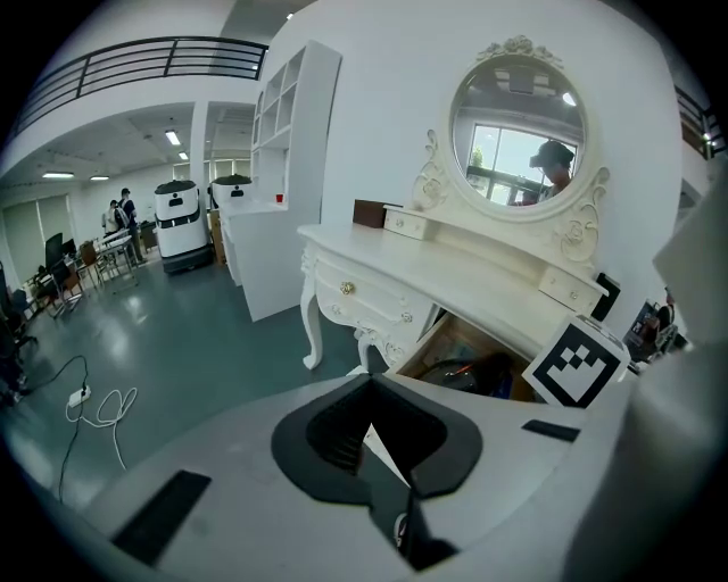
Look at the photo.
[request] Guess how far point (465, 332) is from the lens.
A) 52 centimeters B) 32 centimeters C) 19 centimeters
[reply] B)
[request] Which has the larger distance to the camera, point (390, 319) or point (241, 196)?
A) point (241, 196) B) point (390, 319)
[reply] A)
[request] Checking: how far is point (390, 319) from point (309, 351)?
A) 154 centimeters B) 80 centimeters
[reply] B)
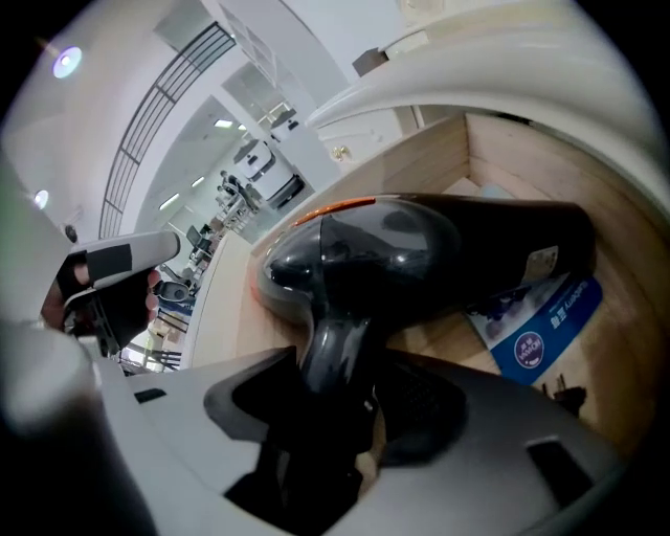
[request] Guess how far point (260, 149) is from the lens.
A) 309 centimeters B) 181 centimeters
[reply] B)
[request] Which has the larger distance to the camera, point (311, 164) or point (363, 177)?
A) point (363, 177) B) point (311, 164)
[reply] B)
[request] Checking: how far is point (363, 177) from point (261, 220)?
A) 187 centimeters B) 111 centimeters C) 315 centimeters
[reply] C)
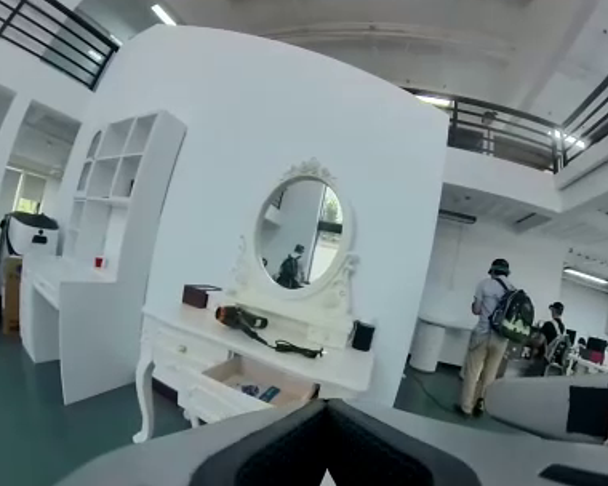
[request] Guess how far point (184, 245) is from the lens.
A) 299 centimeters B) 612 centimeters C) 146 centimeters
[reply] C)
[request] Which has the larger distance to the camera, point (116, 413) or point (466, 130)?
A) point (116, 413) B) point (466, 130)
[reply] B)
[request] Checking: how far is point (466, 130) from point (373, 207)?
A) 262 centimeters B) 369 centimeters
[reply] A)
